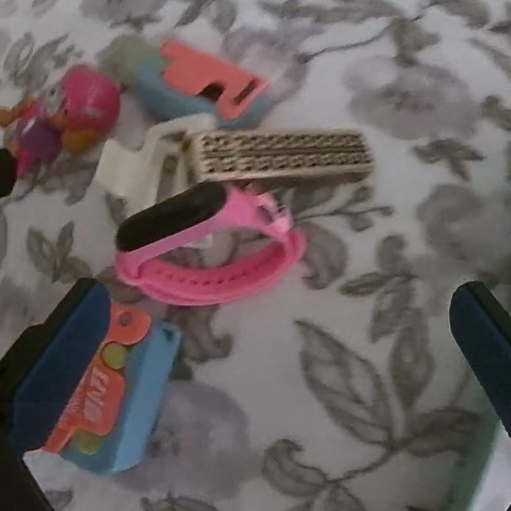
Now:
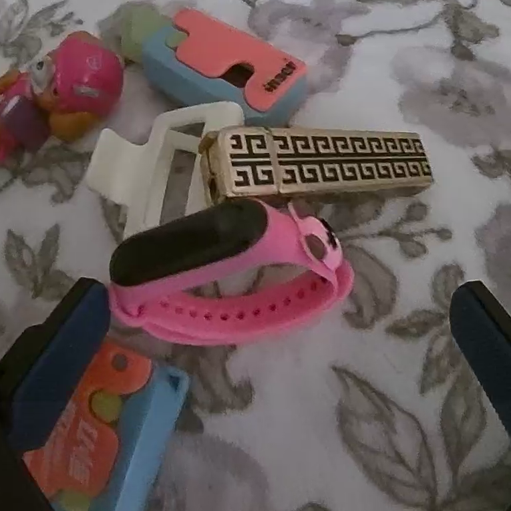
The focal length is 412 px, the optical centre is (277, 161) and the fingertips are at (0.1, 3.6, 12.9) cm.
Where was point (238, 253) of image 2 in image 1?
[205, 219]
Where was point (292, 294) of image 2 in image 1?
[260, 261]
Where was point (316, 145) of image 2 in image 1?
[271, 142]
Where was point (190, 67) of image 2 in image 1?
[174, 88]
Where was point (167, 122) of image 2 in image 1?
[157, 133]
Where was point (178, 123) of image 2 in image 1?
[165, 133]
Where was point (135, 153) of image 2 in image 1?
[133, 158]
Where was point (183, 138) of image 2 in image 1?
[171, 146]
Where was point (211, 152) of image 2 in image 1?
[188, 151]
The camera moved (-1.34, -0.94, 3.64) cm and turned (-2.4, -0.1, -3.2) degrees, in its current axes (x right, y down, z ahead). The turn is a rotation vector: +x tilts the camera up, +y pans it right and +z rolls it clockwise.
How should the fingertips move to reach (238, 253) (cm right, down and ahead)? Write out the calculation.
Match in image 1: (205, 219)
Lens distortion: small
Without the rotation = (205, 219) rotated by (2.4, 0.1, 3.2) degrees = (203, 197)
Parallax in y = 197 - 253 = -56 px
Pixels from centre = 197 - 161 = 36 px
Depth = (focal length * move down - pixels from centre * move ahead) / parallax = (412 * (-0.94) - 36 * 3.64) / (-56) = (-387.28 - 131.04) / (-56) = -518.32 / (-56) = 9.3 cm
Right of the camera = (x - centre x) * depth / focal length = (238 - 277) * 9.3 / 412 = -0.9 cm
Down from the camera = (y - centre y) * depth / focal length = (253 - 161) * 9.3 / 412 = 2.1 cm
Offset = (right, down, depth) - fingertips = (-0.9, 2.1, 9.3) - (0.1, 3.6, 12.9) = (-1.0, -1.5, -3.6) cm
Between the fingers? no
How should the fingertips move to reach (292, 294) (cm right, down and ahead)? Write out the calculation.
Match in image 1: (260, 261)
Lens distortion: small
Without the rotation = (260, 261) rotated by (2.4, 0.1, 3.2) degrees = (256, 242)
Parallax in y = 242 - 294 = -52 px
Pixels from centre = 242 - 161 = 81 px
Depth = (focal length * move down - pixels from centre * move ahead) / parallax = (412 * (-0.94) - 81 * 3.64) / (-52) = (-387.28 - 294.84) / (-52) = -682.12 / (-52) = 13.1 cm
Right of the camera ~ 0.5 cm
Down from the camera ~ 4.4 cm
Offset = (right, down, depth) - fingertips = (0.5, 4.4, 13.1) - (0.1, 3.6, 12.9) = (0.4, 0.8, 0.2) cm
Between the fingers? yes
